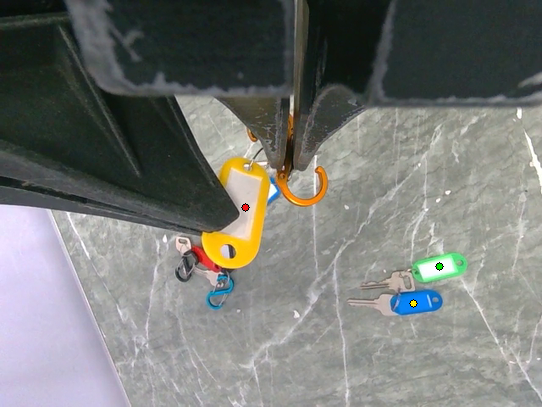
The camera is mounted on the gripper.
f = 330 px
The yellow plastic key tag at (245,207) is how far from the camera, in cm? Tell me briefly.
It's roughly 13.3 centimeters from the lens.
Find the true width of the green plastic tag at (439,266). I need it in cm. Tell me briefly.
My estimate is 2.4 centimeters.
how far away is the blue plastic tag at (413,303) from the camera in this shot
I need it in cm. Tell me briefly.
I'd say 32.5 centimeters.
